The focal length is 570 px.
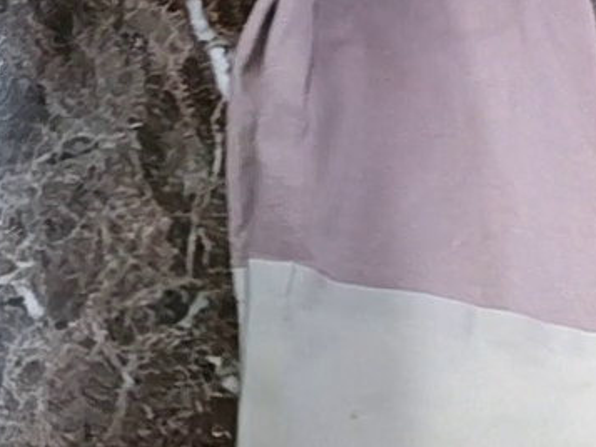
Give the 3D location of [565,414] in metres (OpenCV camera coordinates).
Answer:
(0.092, 0.063, 0.173)

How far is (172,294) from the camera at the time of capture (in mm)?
146

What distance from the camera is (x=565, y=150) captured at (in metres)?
0.200

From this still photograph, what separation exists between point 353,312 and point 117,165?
0.077m

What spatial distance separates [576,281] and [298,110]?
4.47 inches

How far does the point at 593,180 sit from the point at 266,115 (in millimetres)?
130

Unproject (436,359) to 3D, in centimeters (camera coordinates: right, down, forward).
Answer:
(4.2, 4.0, 16.4)

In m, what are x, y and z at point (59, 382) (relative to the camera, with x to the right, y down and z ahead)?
(-0.059, 0.040, 0.130)

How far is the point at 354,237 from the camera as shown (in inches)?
6.59

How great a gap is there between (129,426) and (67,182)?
6.7cm

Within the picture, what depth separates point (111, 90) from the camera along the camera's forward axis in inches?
6.17

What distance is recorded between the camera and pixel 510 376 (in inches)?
6.73

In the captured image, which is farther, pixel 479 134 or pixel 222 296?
pixel 479 134

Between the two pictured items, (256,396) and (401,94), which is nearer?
(256,396)

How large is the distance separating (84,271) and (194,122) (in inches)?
2.11

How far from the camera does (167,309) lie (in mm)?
145

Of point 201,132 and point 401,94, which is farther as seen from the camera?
point 401,94

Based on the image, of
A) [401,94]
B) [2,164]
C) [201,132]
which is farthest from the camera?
[401,94]

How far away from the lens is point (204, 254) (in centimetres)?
15.2

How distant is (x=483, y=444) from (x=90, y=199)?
0.448 feet

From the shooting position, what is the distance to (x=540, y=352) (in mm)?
176

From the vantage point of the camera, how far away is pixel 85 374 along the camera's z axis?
0.133m

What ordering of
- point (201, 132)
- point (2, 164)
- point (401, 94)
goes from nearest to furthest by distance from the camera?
point (2, 164)
point (201, 132)
point (401, 94)
